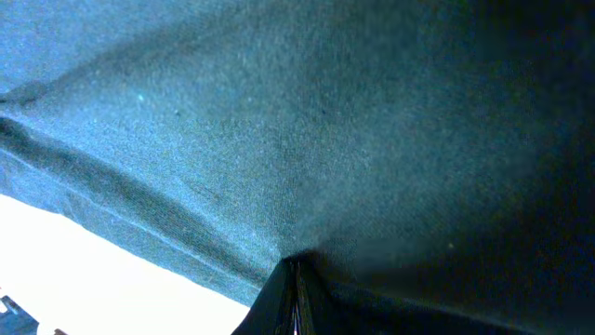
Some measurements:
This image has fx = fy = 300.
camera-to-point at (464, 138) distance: 63 millimetres
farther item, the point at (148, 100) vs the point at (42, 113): the point at (42, 113)
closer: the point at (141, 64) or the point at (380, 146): the point at (380, 146)
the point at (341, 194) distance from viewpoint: 82 millimetres
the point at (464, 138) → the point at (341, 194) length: 33 millimetres
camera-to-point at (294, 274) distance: 86 millimetres
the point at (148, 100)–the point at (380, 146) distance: 72 millimetres
